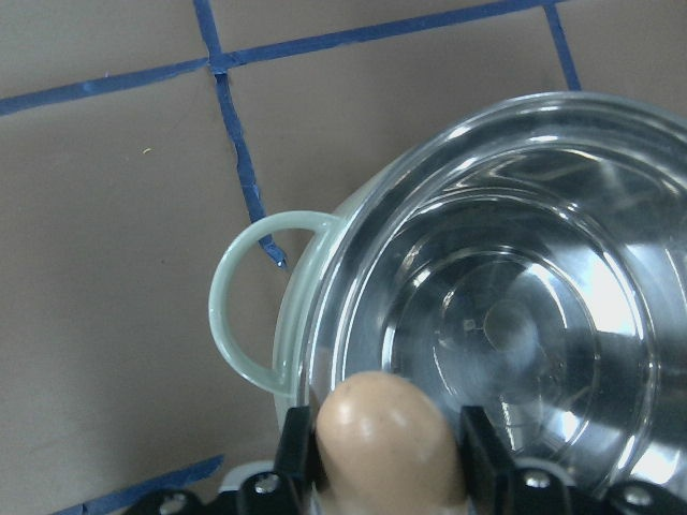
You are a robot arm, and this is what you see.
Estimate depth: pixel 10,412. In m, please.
That's 0.277 meters.
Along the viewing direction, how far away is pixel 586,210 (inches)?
Pixel 586,210 sits about 10.7 inches away.
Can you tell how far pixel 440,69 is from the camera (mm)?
Around 341 millimeters.
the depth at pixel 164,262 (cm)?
Pixel 164,262 sits about 29.8 centimeters away.
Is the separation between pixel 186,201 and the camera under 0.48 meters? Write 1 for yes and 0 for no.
1
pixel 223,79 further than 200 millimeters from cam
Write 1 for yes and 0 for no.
1
